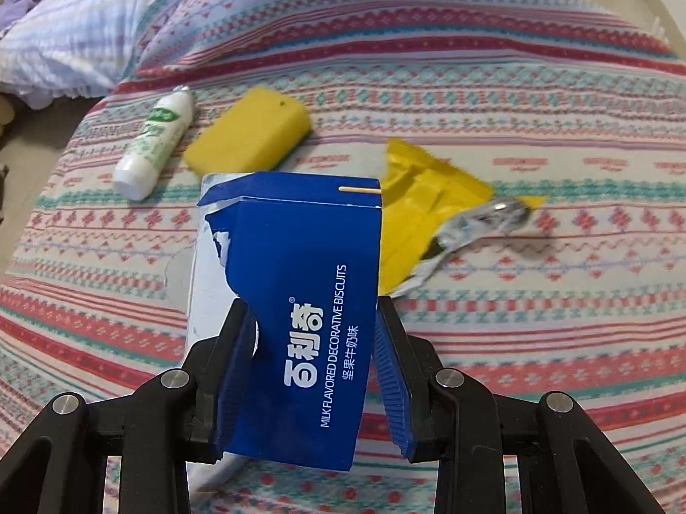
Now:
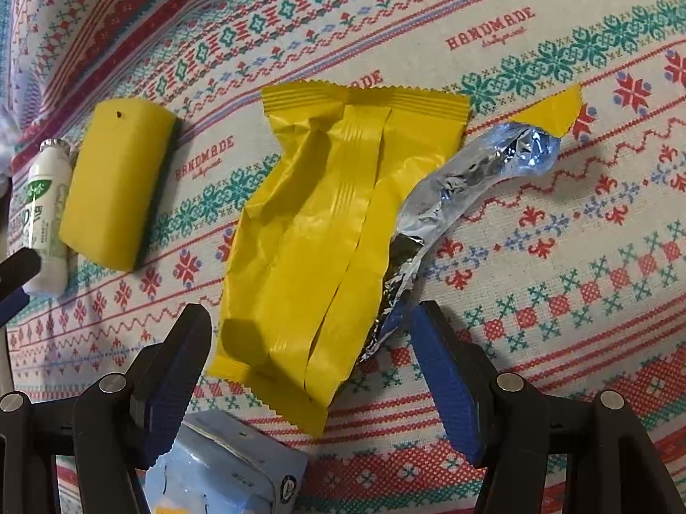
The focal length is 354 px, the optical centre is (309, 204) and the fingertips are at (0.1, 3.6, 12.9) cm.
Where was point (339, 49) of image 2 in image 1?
[431, 137]
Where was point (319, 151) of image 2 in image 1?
[405, 183]
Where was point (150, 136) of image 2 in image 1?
[294, 128]
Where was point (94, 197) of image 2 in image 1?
[236, 144]
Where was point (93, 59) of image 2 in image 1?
[245, 52]
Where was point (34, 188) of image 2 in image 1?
[163, 114]
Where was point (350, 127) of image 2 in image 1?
[426, 179]
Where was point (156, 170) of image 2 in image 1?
[286, 151]
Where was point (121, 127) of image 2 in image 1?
[279, 112]
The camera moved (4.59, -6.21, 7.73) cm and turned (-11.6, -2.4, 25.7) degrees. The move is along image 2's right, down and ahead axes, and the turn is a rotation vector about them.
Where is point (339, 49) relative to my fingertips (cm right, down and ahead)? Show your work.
Same point in image 1: (431, 137)
Lens distortion: too large to triangulate
Depth by eye ≈ 14.7 cm
Right of the camera ≈ 1.3 cm
Down from the camera ≈ -6.9 cm
From the fingertips = (right, down, depth) − fingertips = (1.3, -6.9, 14.7) − (0.1, 3.6, 12.9) = (1.2, -10.5, 1.8) cm
If I closed now, would that point be between the fingertips? no
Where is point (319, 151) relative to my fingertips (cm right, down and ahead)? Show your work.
Same point in image 1: (405, 183)
Lens distortion: small
With the camera's turn undone = (405, 183) rotated by (11.6, 2.4, -25.7) degrees = (389, 65)
Parallax in y = 65 − 151 = -86 px
Pixels from centre = 65 − 204 = -139 px
Depth = (focal length × move down − pixels from centre × move ahead) / parallax = (354 × (-6.21) − (-139) × 7.73) / (-86) = (-2198.34 − (-1074.47)) / (-86) = -1123.87 / (-86) = 13.1 cm
Right of the camera = (x − centre x) × depth / focal length = (319 − 309) × 13.1 / 354 = 0.4 cm
Down from the camera = (y − centre y) × depth / focal length = (151 − 204) × 13.1 / 354 = -2.0 cm
From the fingertips = (right, down, depth) − fingertips = (0.4, -2.0, 13.1) − (0.1, 3.6, 12.9) = (0.3, -5.6, 0.2) cm
If I closed now, would that point be between the fingertips? no
